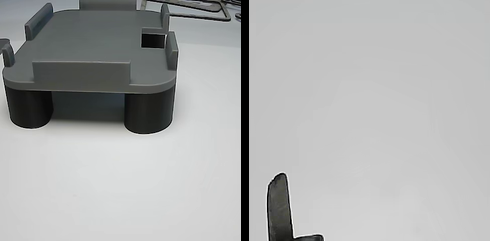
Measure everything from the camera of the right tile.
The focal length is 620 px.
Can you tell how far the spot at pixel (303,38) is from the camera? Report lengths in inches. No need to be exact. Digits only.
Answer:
13
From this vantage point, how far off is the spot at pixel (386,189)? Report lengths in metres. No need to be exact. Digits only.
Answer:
0.29
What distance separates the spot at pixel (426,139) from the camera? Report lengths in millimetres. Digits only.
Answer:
302
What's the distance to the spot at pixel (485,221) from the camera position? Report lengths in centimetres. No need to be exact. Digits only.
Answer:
28
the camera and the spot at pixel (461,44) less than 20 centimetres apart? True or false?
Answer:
False.
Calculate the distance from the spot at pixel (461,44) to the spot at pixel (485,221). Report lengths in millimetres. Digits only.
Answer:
98
